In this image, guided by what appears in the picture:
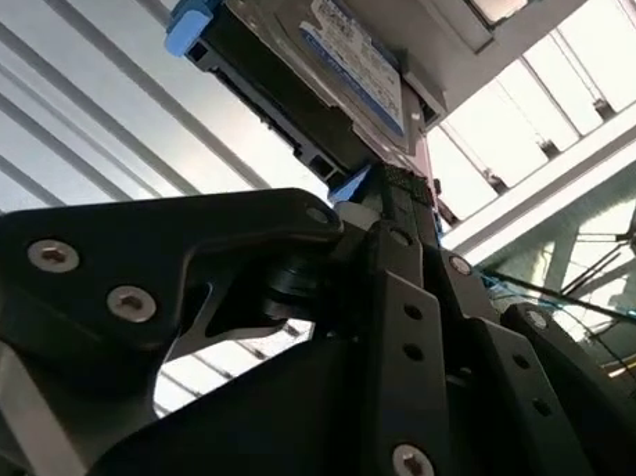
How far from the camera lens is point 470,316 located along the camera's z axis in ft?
0.348

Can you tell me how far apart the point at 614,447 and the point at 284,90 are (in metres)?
0.137

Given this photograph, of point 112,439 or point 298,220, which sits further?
point 298,220

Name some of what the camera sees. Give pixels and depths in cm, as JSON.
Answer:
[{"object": "disk", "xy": [334, 54], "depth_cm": 21.7}]

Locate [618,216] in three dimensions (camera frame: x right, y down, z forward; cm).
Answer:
(73.2, -5.2, 128.3)

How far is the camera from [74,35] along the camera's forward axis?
1.093 feet

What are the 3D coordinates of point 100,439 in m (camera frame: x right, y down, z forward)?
(-0.026, 0.024, 0.068)

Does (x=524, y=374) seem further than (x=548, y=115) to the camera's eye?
No

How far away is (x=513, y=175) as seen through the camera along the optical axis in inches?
14.03

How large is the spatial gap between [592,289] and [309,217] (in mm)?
1493

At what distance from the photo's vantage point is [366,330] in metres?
0.087

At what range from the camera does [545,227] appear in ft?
4.334

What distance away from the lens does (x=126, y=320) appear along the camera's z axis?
0.239 feet

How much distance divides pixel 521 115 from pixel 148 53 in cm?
23.1

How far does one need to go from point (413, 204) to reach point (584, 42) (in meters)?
0.231

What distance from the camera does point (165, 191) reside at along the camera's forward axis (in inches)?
15.29

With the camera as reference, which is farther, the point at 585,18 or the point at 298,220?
the point at 585,18

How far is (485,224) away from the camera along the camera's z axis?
37.8 centimetres
